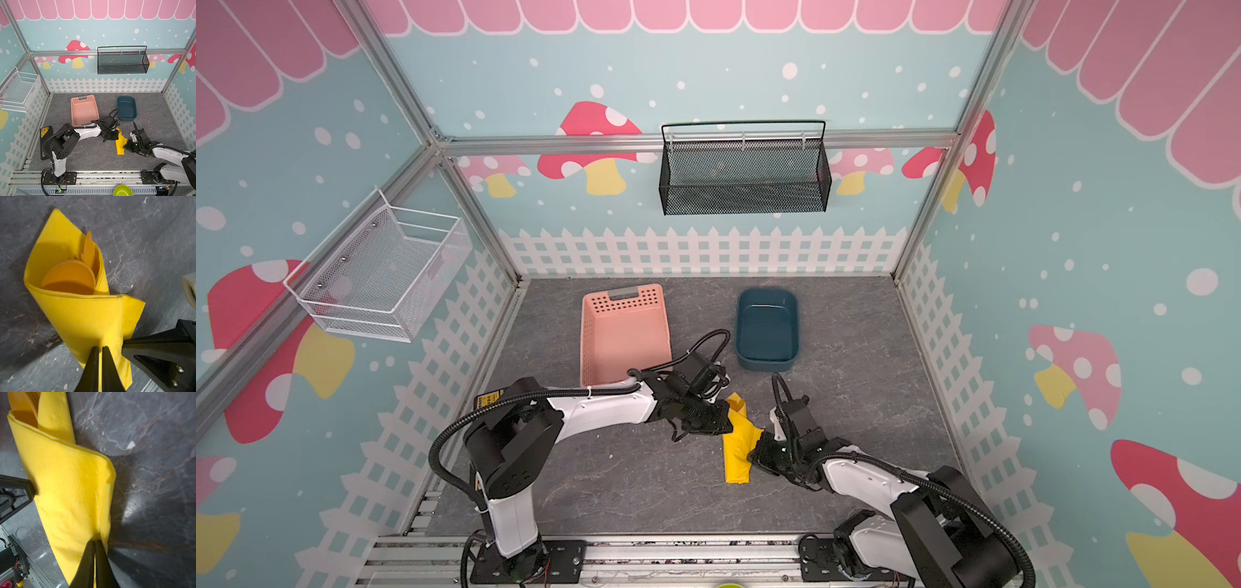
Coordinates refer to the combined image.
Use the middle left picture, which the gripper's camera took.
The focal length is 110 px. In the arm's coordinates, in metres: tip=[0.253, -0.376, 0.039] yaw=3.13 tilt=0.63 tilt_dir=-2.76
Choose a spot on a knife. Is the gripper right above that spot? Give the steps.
Knife: pixel (89, 250)
Where the gripper would land: (84, 336)
Error right in the image ≈ 0.005 m
Error up in the image ≈ 0.081 m
Image right, in the arm's axes = (cos(yaw), sin(yaw)) = (cos(3.13), sin(3.13)) = (-1.000, 0.012)
Image up, in the arm's axes = (-sin(yaw), cos(yaw)) = (-0.012, -1.000)
Move = error right · image right + error up · image up = 0.005 · (-1.000, 0.012) + 0.081 · (-0.012, -1.000) = (-0.006, -0.081) m
New position = tip + move = (0.253, -0.376) + (-0.006, -0.081) = (0.247, -0.457) m
Distance to move = √((-0.006)² + (-0.081)²) = 0.081 m
Lined up (within 0.02 m)? 0.081 ≥ 0.02, so no
